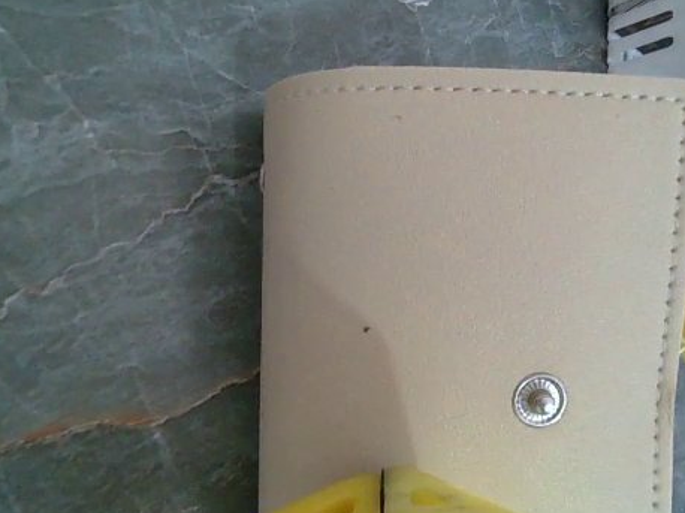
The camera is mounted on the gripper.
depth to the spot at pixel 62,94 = 3.8 inches.
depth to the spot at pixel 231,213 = 4.4 inches.
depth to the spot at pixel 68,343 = 3.7 inches.
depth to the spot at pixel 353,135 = 3.7 inches.
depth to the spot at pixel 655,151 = 3.7 inches.
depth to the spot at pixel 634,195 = 3.7 inches.
